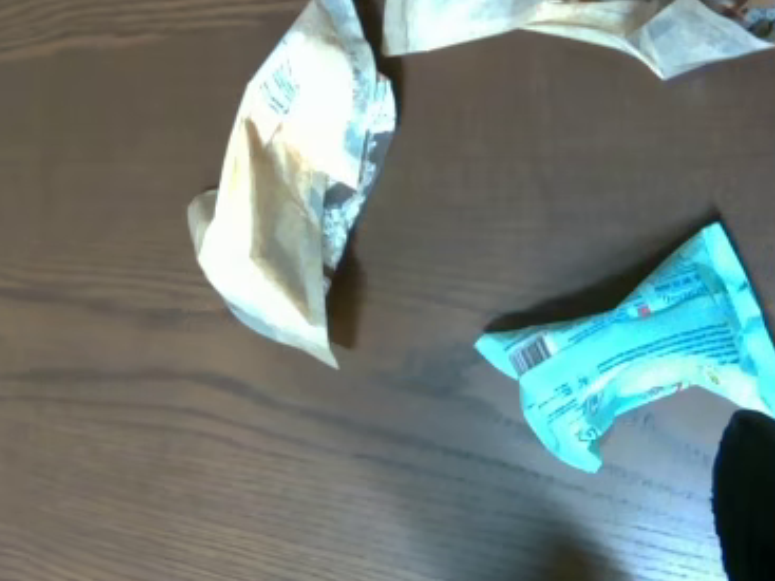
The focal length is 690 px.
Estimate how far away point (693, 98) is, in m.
0.333
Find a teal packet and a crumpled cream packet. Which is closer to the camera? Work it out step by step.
Teal packet: pixel (638, 353), depth ≈ 30.2 cm
Crumpled cream packet: pixel (300, 176), depth ≈ 40.1 cm
Depths: 30.2 < 40.1
Closer: teal packet
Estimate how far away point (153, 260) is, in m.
0.482
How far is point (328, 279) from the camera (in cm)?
39.9
